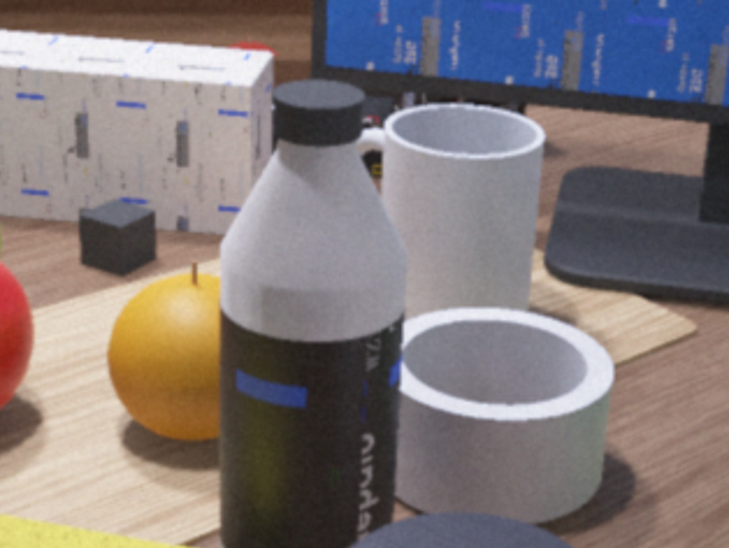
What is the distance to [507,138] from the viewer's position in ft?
2.466

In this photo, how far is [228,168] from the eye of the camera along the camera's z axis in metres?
0.836

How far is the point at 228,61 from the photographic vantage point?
851 mm

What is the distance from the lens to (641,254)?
0.820 meters

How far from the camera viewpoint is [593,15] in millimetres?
821

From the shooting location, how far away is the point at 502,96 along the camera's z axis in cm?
85.0

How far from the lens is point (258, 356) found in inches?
19.88
